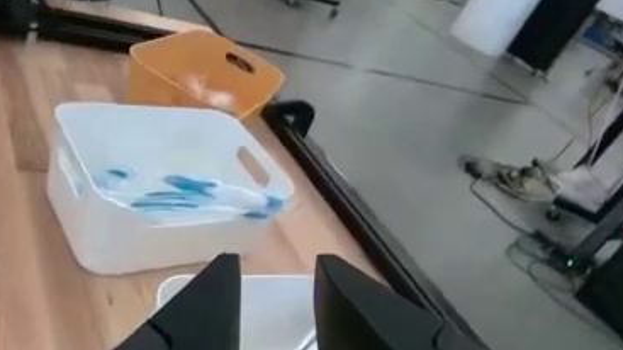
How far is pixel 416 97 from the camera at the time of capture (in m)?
4.425

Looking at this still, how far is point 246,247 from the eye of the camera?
518 millimetres

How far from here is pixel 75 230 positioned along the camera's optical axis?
16.54 inches

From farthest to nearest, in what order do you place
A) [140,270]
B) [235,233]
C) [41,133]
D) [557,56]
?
[557,56]
[41,133]
[235,233]
[140,270]

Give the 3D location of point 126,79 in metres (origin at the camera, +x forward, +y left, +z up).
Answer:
(0.712, 0.248, 0.129)

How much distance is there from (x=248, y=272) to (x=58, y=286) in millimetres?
179

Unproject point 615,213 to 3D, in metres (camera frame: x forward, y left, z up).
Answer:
(3.055, -1.525, -0.196)

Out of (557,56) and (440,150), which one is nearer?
(440,150)

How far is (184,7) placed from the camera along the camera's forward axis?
369.4cm

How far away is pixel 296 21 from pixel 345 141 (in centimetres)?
186.9

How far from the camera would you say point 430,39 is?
5.966m

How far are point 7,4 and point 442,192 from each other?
2.762 metres

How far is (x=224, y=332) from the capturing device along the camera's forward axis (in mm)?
73

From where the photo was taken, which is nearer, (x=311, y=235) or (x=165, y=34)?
(x=311, y=235)

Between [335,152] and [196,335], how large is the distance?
115.70 inches

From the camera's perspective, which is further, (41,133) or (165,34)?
(165,34)

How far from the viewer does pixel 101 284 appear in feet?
1.368

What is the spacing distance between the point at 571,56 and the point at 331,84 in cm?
357.5

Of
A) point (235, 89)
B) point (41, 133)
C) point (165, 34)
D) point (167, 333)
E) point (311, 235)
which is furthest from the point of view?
point (165, 34)

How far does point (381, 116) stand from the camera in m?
3.729

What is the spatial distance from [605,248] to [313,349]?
3.068 meters

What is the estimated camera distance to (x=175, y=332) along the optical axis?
0.069 metres

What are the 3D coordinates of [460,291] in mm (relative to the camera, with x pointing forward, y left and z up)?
(2413, -612, -486)
